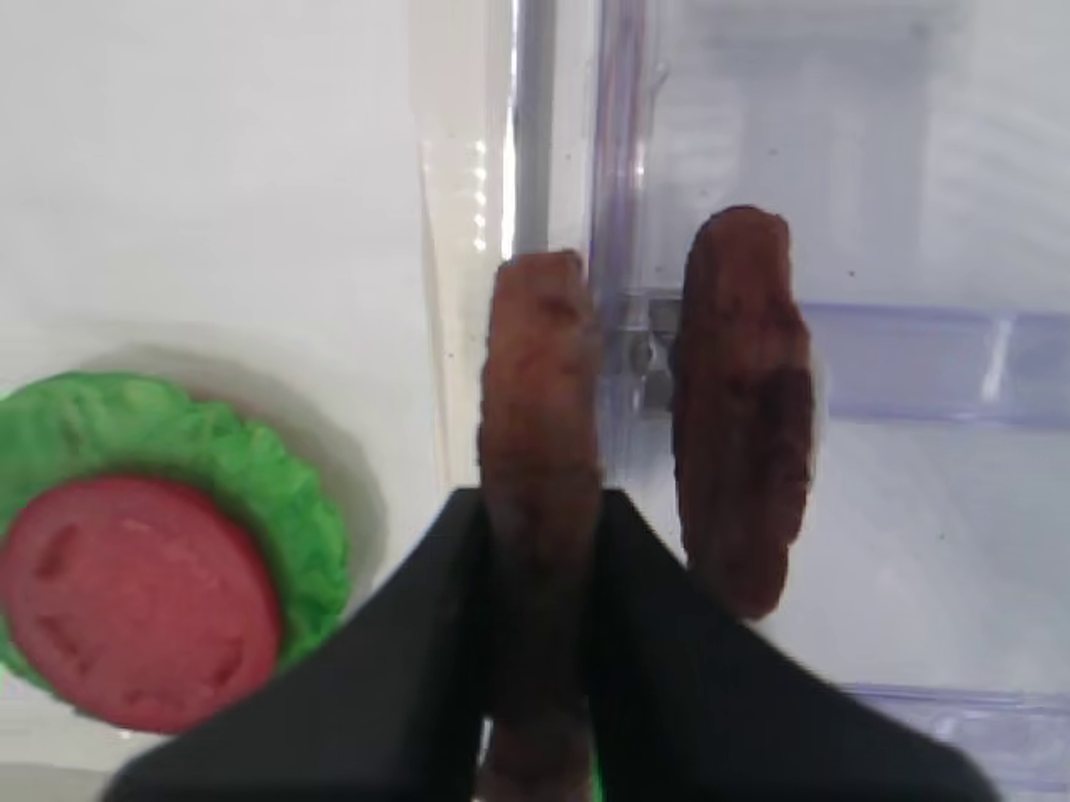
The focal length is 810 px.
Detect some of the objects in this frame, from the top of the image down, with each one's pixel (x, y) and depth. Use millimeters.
- clear plastic container: [915, 154], 220 mm
- green lettuce leaf: [54, 431], 228 mm
- red tomato slice: [141, 604], 232 mm

